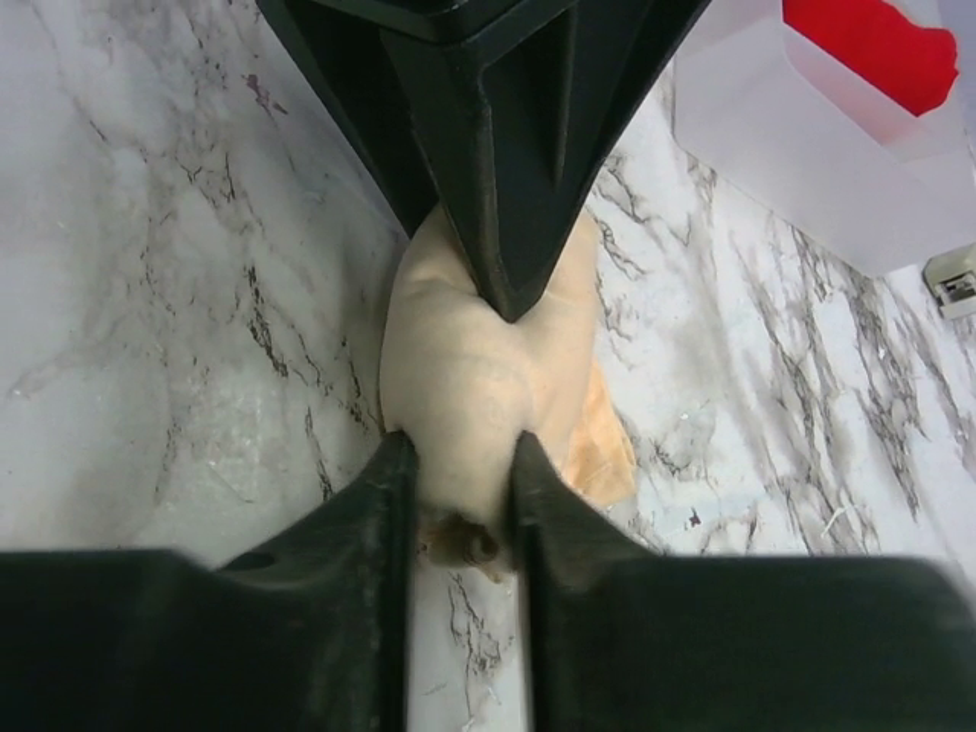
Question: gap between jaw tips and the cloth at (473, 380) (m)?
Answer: about 0.023m

